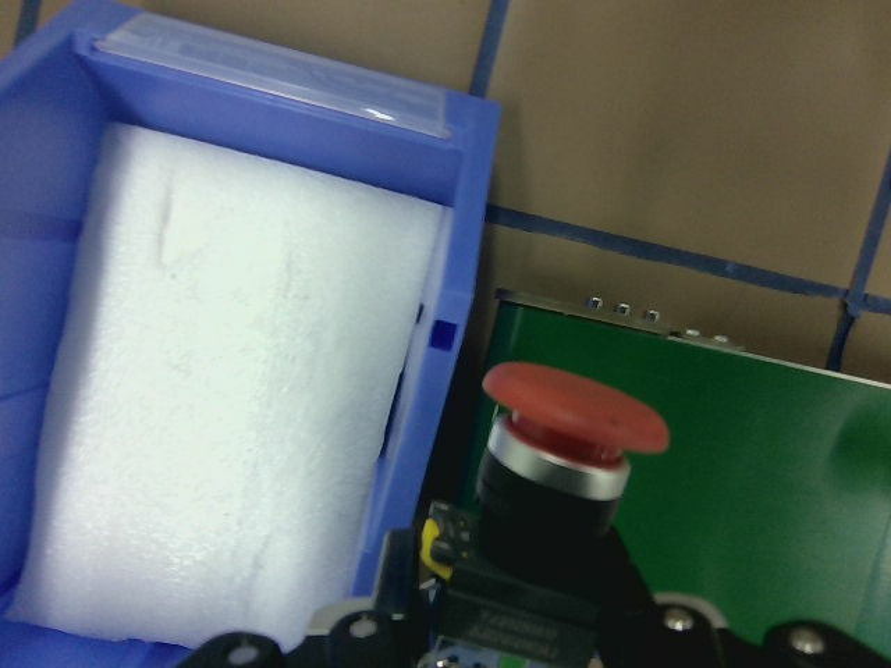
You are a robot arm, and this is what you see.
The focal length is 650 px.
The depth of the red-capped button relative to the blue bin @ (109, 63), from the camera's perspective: closer.
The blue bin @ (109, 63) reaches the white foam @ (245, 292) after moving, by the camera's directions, 0.046 meters to the right, 0.098 meters down and 0.044 meters forward.
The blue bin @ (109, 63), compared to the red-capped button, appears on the left side in the image.
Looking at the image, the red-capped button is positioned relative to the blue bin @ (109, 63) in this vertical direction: down.
